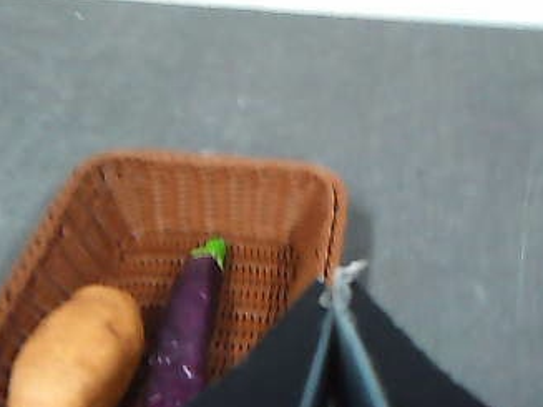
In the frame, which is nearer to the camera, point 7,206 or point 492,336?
point 492,336

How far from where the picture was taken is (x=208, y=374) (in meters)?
0.432

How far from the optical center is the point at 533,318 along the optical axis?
509mm

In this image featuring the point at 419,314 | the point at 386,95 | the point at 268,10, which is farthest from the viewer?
the point at 268,10

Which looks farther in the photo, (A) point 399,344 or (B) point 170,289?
(B) point 170,289

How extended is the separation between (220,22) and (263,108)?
0.172m

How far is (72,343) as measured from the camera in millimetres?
415

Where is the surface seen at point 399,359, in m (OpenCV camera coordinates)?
(0.017, 0.021, 0.099)

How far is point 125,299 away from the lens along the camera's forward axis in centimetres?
44.7

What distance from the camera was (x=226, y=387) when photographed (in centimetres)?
9.3

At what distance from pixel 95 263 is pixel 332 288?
420 mm

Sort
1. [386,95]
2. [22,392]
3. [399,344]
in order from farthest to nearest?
1. [386,95]
2. [22,392]
3. [399,344]

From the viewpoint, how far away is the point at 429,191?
60.4 cm

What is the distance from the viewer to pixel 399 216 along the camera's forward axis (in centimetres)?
58.4

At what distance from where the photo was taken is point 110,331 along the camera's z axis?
1.394 feet

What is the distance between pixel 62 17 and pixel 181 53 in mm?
151

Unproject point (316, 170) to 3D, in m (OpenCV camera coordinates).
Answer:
(0.031, -0.023, 0.525)

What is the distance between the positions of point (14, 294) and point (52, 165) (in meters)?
0.198

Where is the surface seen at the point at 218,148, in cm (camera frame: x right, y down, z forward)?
(-4.5, -4.7, 64.6)

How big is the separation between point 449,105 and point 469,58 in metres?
0.092

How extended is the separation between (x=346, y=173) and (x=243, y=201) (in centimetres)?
11.4

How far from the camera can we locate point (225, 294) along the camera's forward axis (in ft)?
1.691

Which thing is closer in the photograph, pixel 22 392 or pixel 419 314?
pixel 22 392
